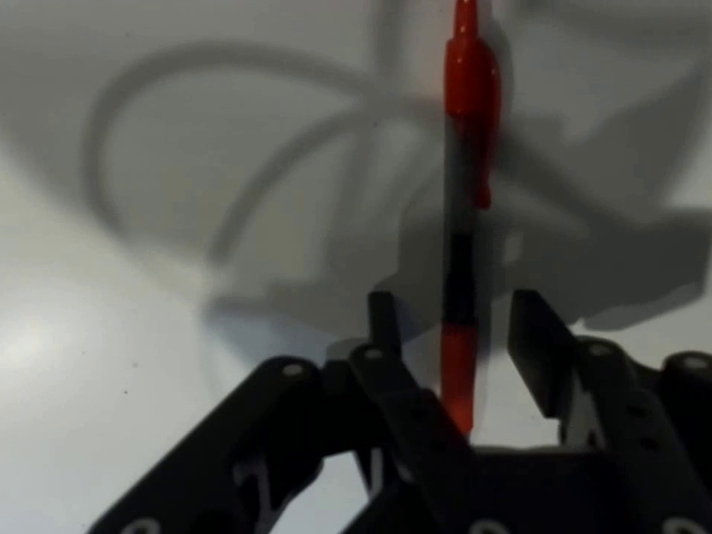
[INFO] sensor-to-orange pen seen at [460, 214] distance: 16 centimeters
[INFO] viewer distance to the spot at pixel [499, 74]: 15 centimeters
[INFO] the spot at pixel [335, 272] range from camera: 17 centimeters
[INFO] the spot at pixel [7, 403] distance from viewpoint: 18 centimeters
[INFO] dist the orange pen seen at [460, 214] to the spot at pixel [7, 403]: 16 centimeters
